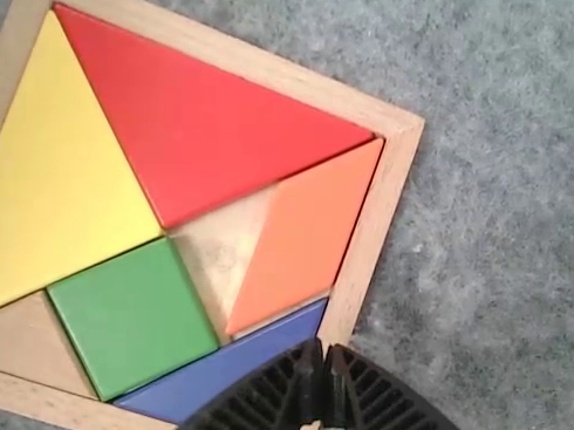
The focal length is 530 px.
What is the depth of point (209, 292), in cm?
15.8
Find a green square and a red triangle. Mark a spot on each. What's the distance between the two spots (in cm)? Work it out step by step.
Green square: at (130, 314), depth ≈ 15.0 cm
Red triangle: at (200, 122), depth ≈ 15.3 cm
Difference in the image plane ≈ 5.8 cm
Depth difference = 15.3 - 15.0 = 0.3 cm
Total distance = √(difference in the image plane² + depth difference²) = √(5.8² + 0.3²) = 5.8 cm
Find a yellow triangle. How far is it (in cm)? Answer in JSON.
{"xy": [53, 203], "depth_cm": 14.6}
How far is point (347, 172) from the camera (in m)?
0.161
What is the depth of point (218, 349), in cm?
15.5
